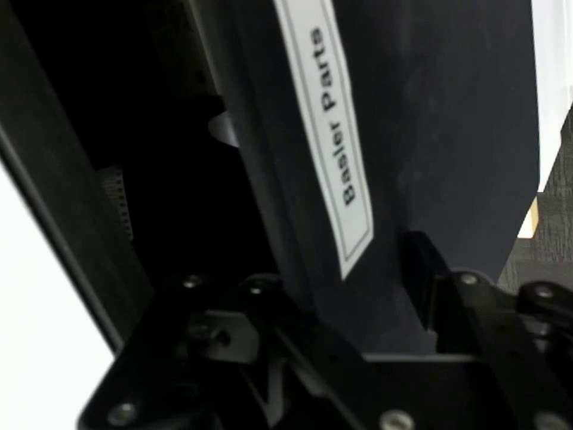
Out of the pale label at (327,119) and the box at (464,119), closest to the camera is the pale label.
Point (324,337) lies at a distance from the pale label at (327,119) of about 0.061 m.
The camera sees point (298,48) at a depth of 0.110 m.
Between point (386,318) and point (128,258), the one lying at greater depth is point (386,318).
A straight line from point (386,318) to point (563,176) would be 1.326 m long.
Looking at point (308,106) and point (324,337), the camera sits closer to point (324,337).
The actual distance between the box at (464,119) and point (308,106) is close to 0.138 m.
